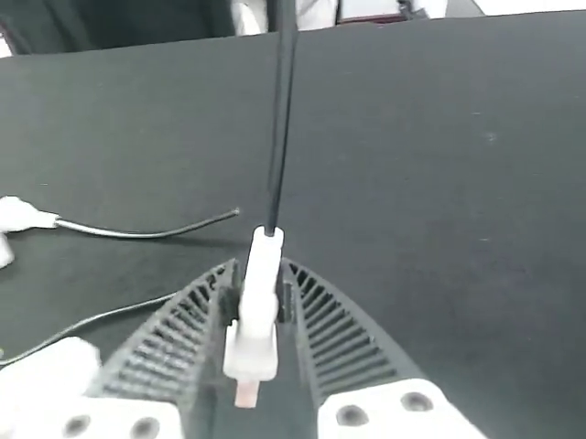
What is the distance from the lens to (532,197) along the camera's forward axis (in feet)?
0.785

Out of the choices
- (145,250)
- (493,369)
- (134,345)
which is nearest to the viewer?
(134,345)

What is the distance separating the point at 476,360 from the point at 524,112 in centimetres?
17.9

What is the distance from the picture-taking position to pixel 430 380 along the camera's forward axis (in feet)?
0.610

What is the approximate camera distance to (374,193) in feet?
0.815

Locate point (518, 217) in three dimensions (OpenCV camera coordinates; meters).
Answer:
(0.121, -0.002, 0.231)

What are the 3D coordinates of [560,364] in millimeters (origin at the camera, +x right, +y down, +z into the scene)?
(115, 64, 184)

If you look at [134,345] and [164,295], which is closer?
[134,345]

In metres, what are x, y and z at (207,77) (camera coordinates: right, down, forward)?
(-0.075, -0.114, 0.329)

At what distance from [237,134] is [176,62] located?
0.109 metres

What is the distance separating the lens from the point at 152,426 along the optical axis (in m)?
0.075

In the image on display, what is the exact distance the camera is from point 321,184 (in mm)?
256

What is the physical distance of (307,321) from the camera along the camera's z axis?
104mm

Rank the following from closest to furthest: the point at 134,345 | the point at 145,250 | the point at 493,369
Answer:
1. the point at 134,345
2. the point at 493,369
3. the point at 145,250

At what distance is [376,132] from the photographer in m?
0.278

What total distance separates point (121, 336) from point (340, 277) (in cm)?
11.5

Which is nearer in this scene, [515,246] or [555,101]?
[515,246]

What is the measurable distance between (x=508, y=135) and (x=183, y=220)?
21.3 cm

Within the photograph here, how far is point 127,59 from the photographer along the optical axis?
0.352 m

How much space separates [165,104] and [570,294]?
288 millimetres

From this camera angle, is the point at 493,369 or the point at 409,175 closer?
the point at 493,369

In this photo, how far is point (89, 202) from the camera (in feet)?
0.865

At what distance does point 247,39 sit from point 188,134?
118 mm
